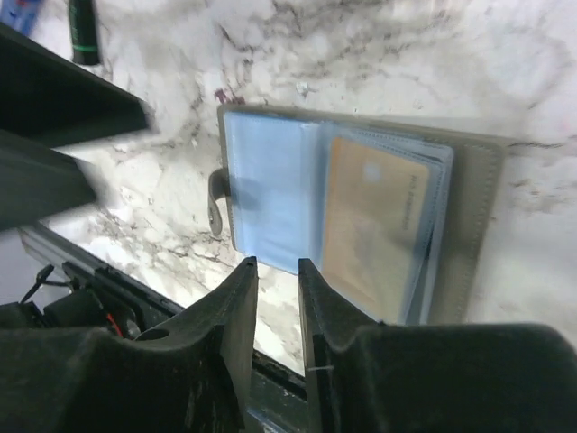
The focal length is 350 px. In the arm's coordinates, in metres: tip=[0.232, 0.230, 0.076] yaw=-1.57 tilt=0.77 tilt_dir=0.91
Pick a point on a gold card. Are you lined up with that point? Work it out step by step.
Gold card: at (377, 188)
Where the gripper would land if it went straight down: (340, 222)
Error right in the image ≈ 0.019 m
Error up in the image ≈ 0.022 m
Image right, in the arm's axes = (cos(yaw), sin(yaw)) = (cos(-1.57), sin(-1.57)) = (0.001, -1.000)
Image up, in the arm's axes = (-sin(yaw), cos(yaw)) = (1.000, 0.001)
Move = error right × image right + error up × image up = 0.019 × (0.001, -1.000) + 0.022 × (1.000, 0.001) = (0.022, -0.019) m
New position = tip + move = (0.232, 0.230) + (0.022, -0.019) = (0.254, 0.211) m
Length of the move = √(0.022² + (-0.019)²) = 0.029 m
Lined up (within 0.02 m)? 0.029 ≥ 0.02, so no
